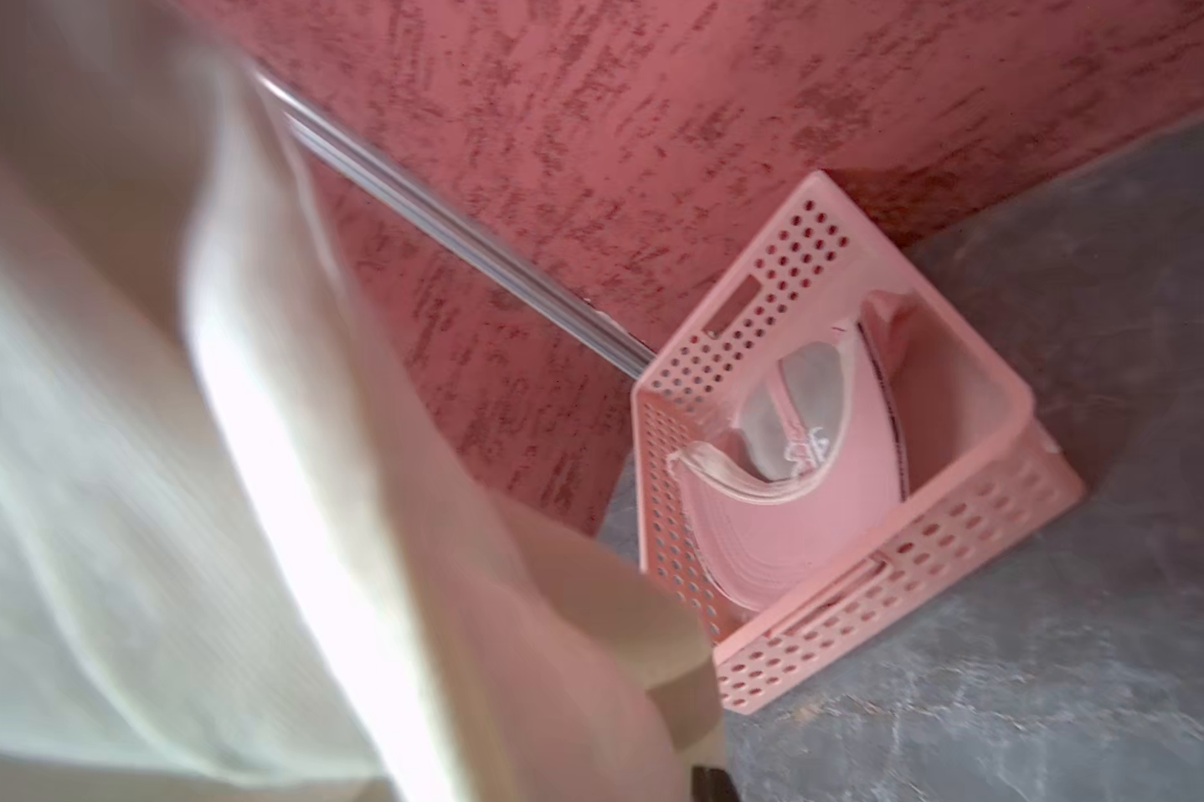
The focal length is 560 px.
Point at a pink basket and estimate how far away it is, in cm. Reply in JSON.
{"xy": [997, 481], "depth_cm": 25.3}
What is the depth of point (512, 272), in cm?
73.5
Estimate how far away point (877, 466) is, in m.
0.338
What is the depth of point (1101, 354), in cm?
29.9
